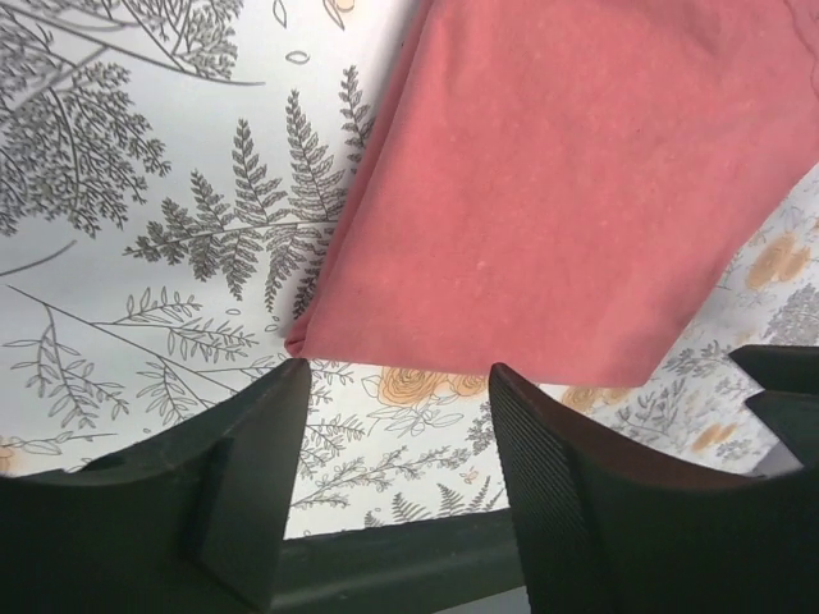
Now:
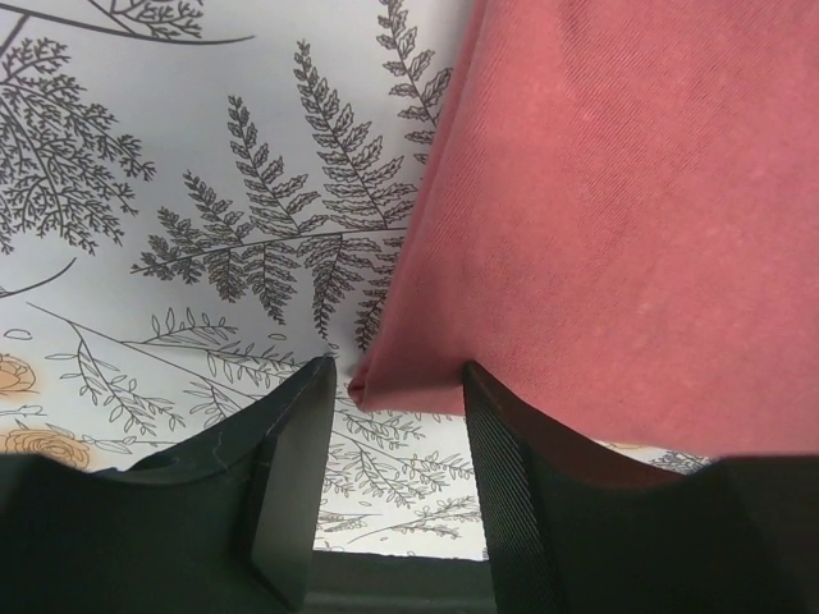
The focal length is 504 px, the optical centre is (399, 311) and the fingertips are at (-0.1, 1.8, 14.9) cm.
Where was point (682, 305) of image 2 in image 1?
[500, 262]
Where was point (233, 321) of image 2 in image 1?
[200, 299]
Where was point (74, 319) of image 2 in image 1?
[51, 301]
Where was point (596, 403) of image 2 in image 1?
[457, 340]
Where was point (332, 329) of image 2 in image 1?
[277, 303]
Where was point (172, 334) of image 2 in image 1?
[143, 313]
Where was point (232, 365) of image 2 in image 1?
[189, 341]
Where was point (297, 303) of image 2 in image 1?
[255, 281]
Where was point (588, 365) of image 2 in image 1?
[451, 311]
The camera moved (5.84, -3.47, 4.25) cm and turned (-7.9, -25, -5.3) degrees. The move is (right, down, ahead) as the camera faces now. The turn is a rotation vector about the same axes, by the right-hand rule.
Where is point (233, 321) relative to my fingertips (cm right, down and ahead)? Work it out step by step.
Same point in image 1: (200, 299)
Lens distortion: small
Without the rotation = (200, 299) rotated by (7.9, 25, 5.3) degrees = (433, 224)
Parallax in x = 433 − 233 = 200 px
Pixels from centre = 433 − 399 = 34 px
Depth = (focal length × move right − pixels from centre × move ahead) / parallax = (504 × 5.84 − 34 × 4.25) / 200 = (2943.36 − 144.5) / 200 = 2798.86 / 200 = 14.0 cm
Right of the camera = (x − centre x) × depth / focal length = (233 − 399) × 14.0 / 504 = -4.6 cm
Down from the camera = (y − centre y) × depth / focal length = (321 − 311) × 14.0 / 504 = 0.3 cm
Offset = (right, down, depth) − fingertips = (-4.6, 0.3, 14.0) − (-0.1, 1.8, 14.9) = (-4.5, -1.5, -0.9) cm
Between the fingers? maybe
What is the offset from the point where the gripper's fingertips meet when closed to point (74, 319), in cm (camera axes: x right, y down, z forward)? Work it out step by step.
Same point in image 1: (51, 301)
Lens distortion: small
Without the rotation = (51, 301) rotated by (7.9, 25, 5.3) degrees = (316, 219)
Parallax in x = 316 − 74 = 242 px
Pixels from centre = 316 − 399 = -83 px
Depth = (focal length × move right − pixels from centre × move ahead) / parallax = (504 × 5.84 − (-83) × 4.25) / 242 = (2943.36 − (-352.75)) / 242 = 3296.11 / 242 = 13.6 cm
Right of the camera = (x − centre x) × depth / focal length = (74 − 399) × 13.6 / 504 = -8.8 cm
Down from the camera = (y − centre y) × depth / focal length = (319 − 311) × 13.6 / 504 = 0.2 cm
Offset = (right, down, depth) − fingertips = (-8.8, 0.2, 13.6) − (-0.1, 1.8, 14.9) = (-8.7, -1.6, -1.3) cm
Between the fingers? no
